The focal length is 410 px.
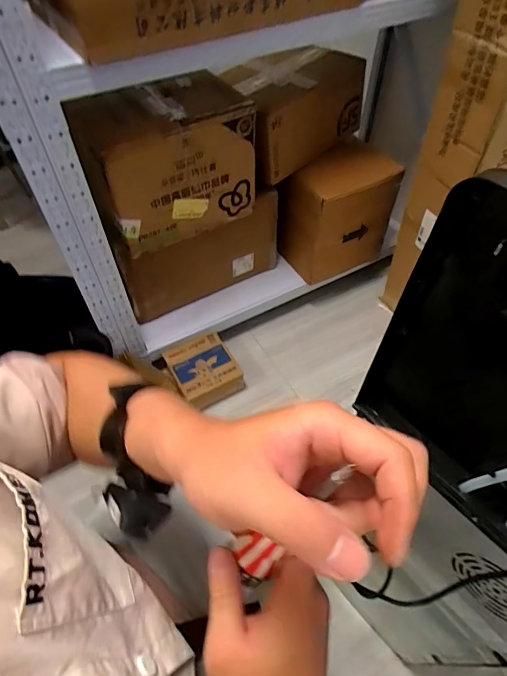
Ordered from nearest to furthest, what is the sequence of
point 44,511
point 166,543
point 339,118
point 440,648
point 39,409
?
1. point 44,511
2. point 39,409
3. point 166,543
4. point 440,648
5. point 339,118

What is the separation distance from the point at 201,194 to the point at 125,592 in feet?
3.142

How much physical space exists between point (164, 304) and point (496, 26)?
1.120 meters

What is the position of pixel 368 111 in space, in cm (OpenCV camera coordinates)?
(46.2, -91.1, 166.6)

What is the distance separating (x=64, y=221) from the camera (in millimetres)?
896

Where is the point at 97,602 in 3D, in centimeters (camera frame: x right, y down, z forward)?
(-10.5, 17.8, 27.8)

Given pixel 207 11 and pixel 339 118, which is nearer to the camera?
pixel 207 11

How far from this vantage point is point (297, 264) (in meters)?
1.472

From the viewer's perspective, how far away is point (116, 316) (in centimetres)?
114.7

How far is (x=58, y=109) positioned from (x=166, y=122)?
0.855ft

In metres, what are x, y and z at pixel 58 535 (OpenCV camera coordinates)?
(-0.129, 0.131, 0.274)

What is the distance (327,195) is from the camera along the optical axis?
1.225 meters

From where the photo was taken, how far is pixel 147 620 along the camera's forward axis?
12.55 inches

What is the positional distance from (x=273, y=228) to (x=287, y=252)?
0.401 feet

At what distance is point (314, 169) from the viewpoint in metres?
1.218

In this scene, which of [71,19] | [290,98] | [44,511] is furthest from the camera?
[290,98]

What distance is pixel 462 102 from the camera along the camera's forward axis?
97.0 cm

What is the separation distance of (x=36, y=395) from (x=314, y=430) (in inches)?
9.71

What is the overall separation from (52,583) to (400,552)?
207mm

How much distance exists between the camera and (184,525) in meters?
0.534

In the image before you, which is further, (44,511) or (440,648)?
(440,648)

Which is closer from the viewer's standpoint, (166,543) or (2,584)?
(2,584)

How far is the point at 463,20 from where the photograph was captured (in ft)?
2.959
